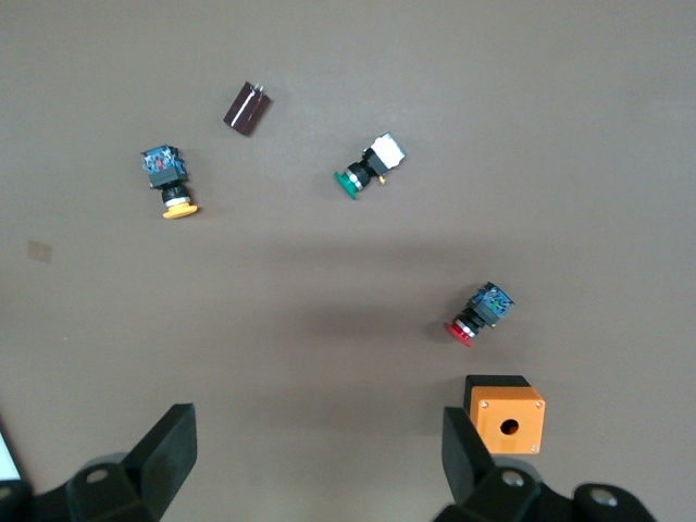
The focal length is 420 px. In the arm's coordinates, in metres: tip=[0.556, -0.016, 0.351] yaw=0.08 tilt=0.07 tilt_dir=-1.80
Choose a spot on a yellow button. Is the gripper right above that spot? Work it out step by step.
Yellow button: at (171, 184)
Going straight down, the gripper lands at: (345, 257)
Gap right in the image ≈ -0.198 m
Gap up in the image ≈ 0.092 m
Image right, in the arm's axes = (cos(yaw), sin(yaw)) = (cos(0.08), sin(0.08)) = (0.997, 0.080)
Image up, in the arm's axes = (-sin(yaw), cos(yaw)) = (-0.080, 0.997)
Move = gap right × image right + gap up × image up = -0.198 × (0.997, 0.080) + 0.092 × (-0.080, 0.997) = (-0.205, 0.076) m
Goal = tip + move = (0.556, -0.016) + (-0.205, 0.076) = (0.351, 0.060) m
Length of the move = √((-0.205)² + 0.076²) = 0.219 m
Lined up (within 0.02 m)? 0.219 ≥ 0.02, so no
